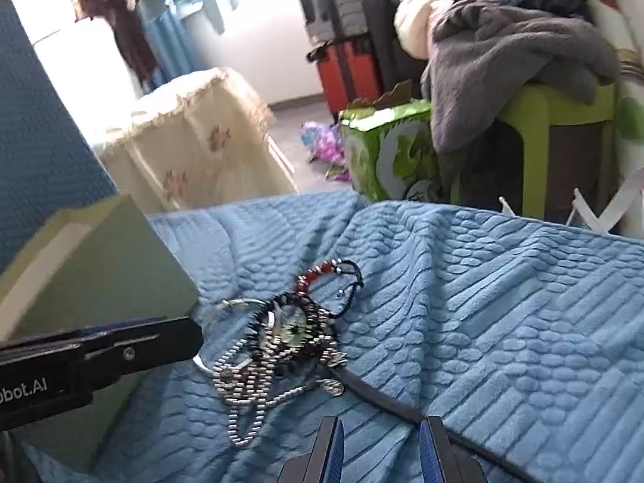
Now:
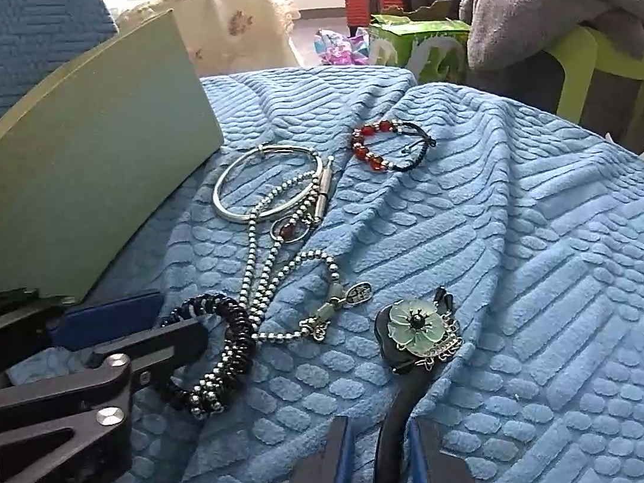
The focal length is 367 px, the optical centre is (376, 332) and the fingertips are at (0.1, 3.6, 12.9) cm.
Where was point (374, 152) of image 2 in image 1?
[316, 298]
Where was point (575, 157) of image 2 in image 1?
[509, 256]
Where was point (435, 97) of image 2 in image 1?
[373, 224]
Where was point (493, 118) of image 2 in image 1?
[422, 240]
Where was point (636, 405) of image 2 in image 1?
out of view
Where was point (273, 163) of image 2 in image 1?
[238, 316]
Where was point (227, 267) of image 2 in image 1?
[208, 417]
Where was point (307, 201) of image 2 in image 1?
[264, 352]
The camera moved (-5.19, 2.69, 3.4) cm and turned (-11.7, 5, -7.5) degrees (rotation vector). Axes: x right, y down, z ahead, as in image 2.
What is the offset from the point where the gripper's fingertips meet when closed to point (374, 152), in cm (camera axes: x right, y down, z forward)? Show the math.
Match in image 1: (316, 298)
Lens distortion: large, but it mostly cancels out here
Without the rotation = (316, 298) rotated by (11.7, -5, 7.5) degrees = (290, 208)
Shift in x = 290 - 374 = -84 px
Pixels from centre = 290 - 376 = -86 px
Depth = (focal length * move right - pixels from centre * move ahead) / shift = (367 * (-5.19) - (-86) * 3.4) / (-84) = (-1904.73 - (-292.4)) / (-84) = -1612.33 / (-84) = 19.2 cm
Right of the camera ≈ -0.1 cm
Down from the camera ≈ -10.4 cm
From the fingertips = (right, down, depth) - fingertips = (-0.1, -10.4, 19.2) - (0.1, 3.6, 12.9) = (-0.2, -14.0, 6.3) cm
Between the fingers? no
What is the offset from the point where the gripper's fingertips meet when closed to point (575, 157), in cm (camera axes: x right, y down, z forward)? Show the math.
Match in image 1: (509, 256)
Lens distortion: too large to triangulate
Depth by eye ≈ 20.0 cm
Right of the camera ≈ 13.4 cm
Down from the camera ≈ -11.8 cm
From the fingertips = (right, down, depth) - fingertips = (13.4, -11.8, 20.0) - (0.1, 3.6, 12.9) = (13.3, -15.4, 7.1) cm
Between the fingers? no
